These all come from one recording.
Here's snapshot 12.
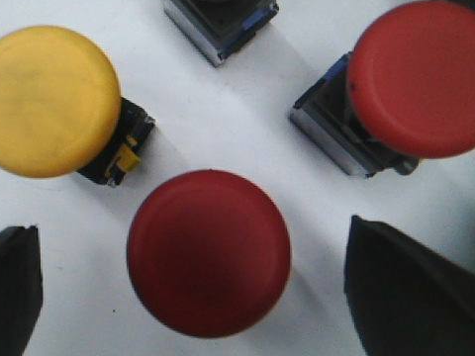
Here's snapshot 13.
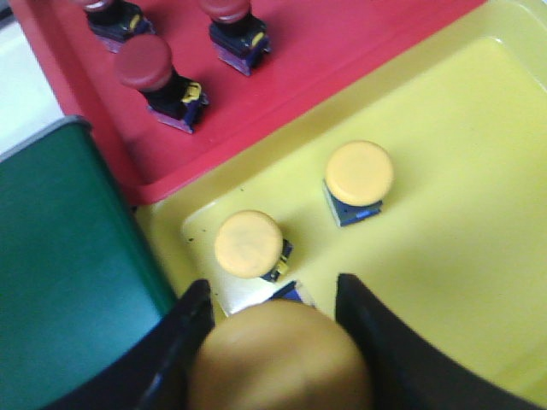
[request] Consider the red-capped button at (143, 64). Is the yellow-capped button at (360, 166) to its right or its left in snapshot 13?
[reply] right
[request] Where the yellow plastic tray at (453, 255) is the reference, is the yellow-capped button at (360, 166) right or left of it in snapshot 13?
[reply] left
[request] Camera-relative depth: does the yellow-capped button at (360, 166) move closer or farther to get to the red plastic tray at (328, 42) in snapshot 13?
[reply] farther
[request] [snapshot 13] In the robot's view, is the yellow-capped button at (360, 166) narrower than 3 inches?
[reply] yep
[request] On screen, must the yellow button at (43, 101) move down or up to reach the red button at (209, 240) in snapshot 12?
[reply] down
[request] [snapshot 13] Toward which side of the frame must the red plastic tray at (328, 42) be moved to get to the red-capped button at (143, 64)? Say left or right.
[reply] left
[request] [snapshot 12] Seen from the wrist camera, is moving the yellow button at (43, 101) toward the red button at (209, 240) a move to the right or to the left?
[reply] right
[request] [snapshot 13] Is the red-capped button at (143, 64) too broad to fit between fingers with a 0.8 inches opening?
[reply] yep
